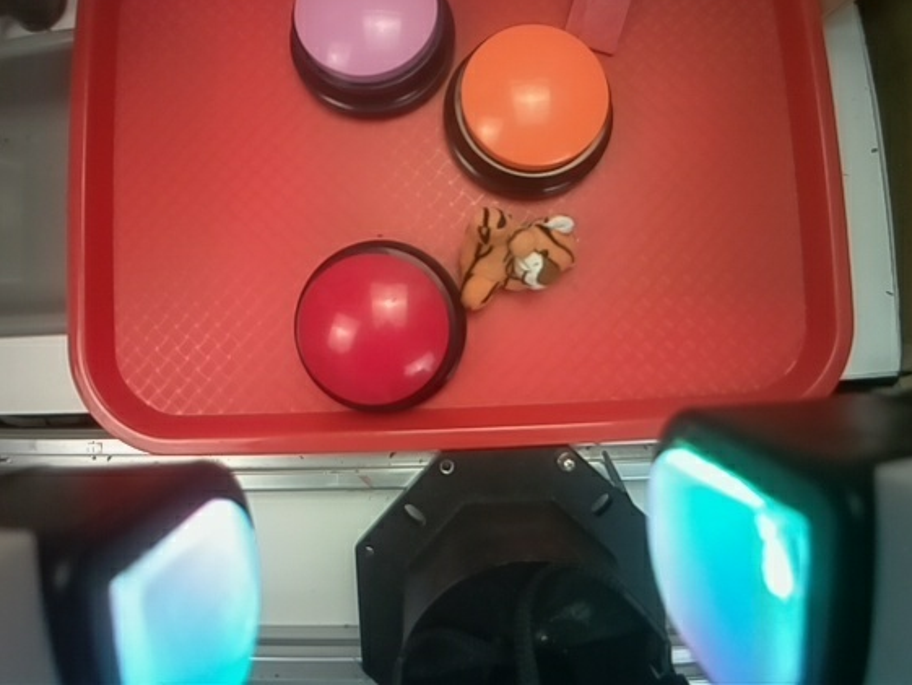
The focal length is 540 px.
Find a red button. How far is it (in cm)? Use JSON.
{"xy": [376, 326], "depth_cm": 24.3}
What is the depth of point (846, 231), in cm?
27.6
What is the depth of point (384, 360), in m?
0.245
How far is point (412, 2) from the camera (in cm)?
25.6
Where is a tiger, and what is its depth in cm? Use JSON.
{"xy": [517, 256], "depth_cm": 24.9}
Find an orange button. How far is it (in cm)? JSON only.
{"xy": [530, 103], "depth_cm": 25.2}
